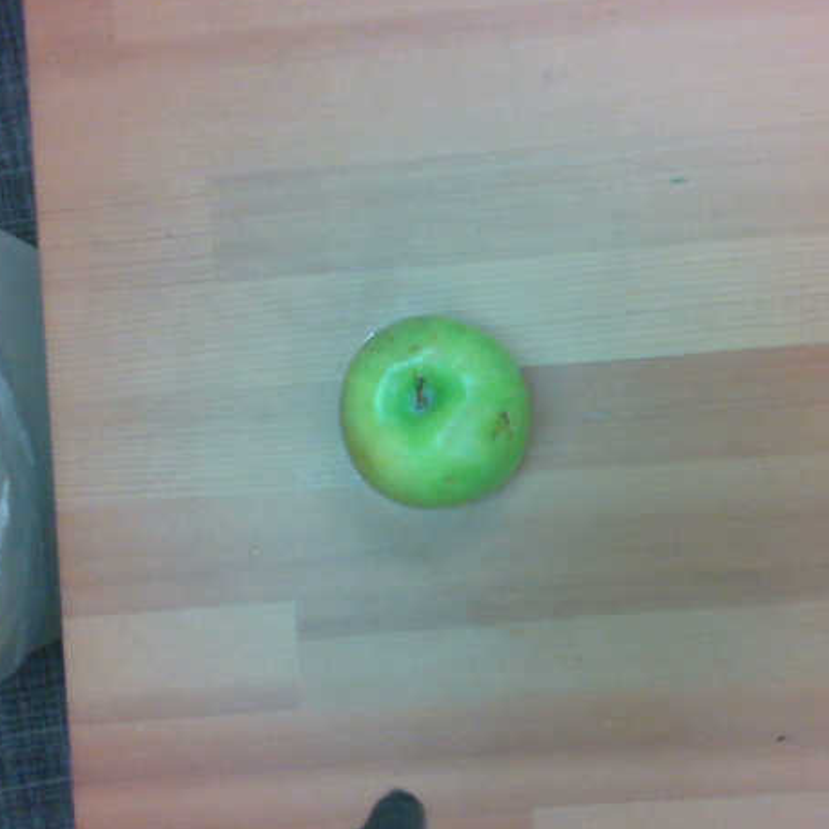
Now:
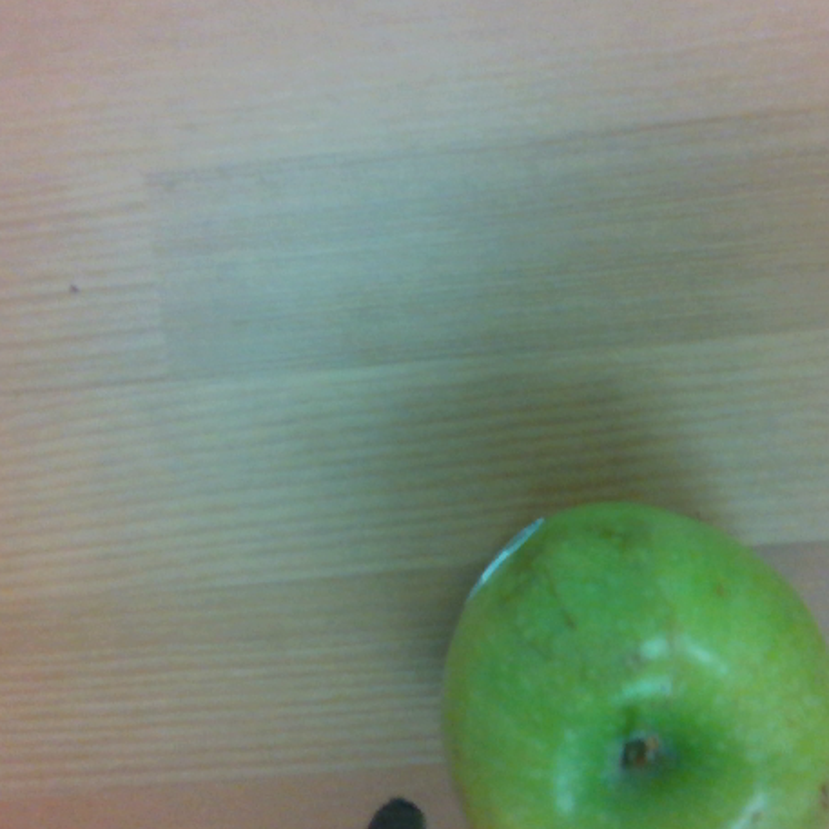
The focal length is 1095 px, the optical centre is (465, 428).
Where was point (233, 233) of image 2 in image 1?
[250, 207]
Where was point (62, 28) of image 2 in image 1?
[172, 110]
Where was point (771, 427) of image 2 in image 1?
[520, 305]
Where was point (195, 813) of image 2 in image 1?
[217, 514]
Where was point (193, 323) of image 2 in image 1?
[228, 252]
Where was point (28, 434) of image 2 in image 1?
[142, 307]
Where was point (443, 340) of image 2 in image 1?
[354, 261]
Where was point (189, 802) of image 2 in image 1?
[214, 507]
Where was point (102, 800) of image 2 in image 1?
[168, 506]
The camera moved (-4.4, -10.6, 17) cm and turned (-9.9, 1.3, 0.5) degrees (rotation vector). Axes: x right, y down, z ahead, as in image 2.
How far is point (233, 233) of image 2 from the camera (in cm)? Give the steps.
Same point in image 1: (250, 207)
Lens distortion: small
With the camera's turn undone = (250, 207) rotated by (9.9, -1.3, -0.5) degrees = (209, 1)
Disparity in y = 1 - 233 = -232 px
Pixels from centre = 1 - 428 = -427 px
Depth = (focal length · move down - pixels from centre · move ahead) / disparity = (1095 · (-10.6) - (-427) · 17) / (-232) = (-11607 - (-7259)) / (-232) = -4348 / (-232) = 18.7 cm
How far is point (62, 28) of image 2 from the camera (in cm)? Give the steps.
Same point in image 1: (172, 110)
Lens distortion: small
With the camera's turn undone = (172, 110) rotated by (9.9, -1.3, -0.5) degrees = (120, -108)
Disparity in y = -108 - 28 = -136 px
Pixels from centre = -108 - 428 = -536 px
Depth = (focal length · move down - pixels from centre · move ahead) / disparity = (1095 · (-10.6) - (-536) · 17) / (-136) = (-11607 - (-9112)) / (-136) = -2495 / (-136) = 18.3 cm
